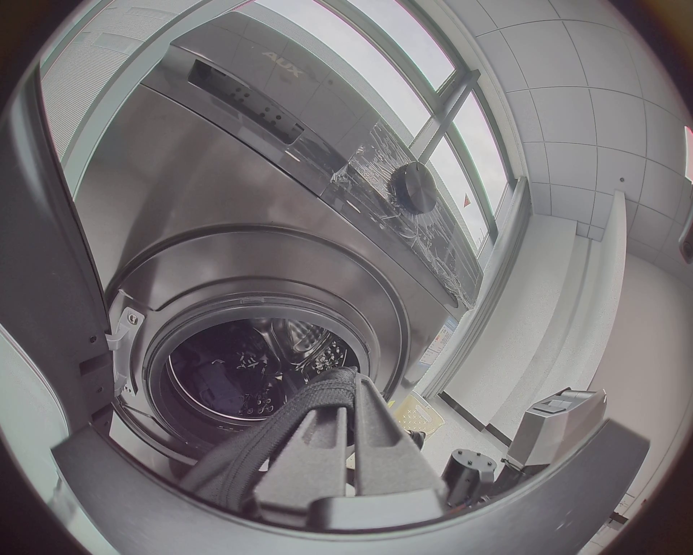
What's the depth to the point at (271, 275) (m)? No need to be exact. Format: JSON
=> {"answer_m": 0.18}
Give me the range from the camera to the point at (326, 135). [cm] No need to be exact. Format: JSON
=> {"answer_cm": 14}
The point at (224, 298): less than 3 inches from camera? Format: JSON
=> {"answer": false}
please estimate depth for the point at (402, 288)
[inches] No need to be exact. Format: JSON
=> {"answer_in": 10}
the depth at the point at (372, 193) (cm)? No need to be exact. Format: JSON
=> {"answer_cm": 18}
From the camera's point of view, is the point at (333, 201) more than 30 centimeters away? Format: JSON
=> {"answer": false}
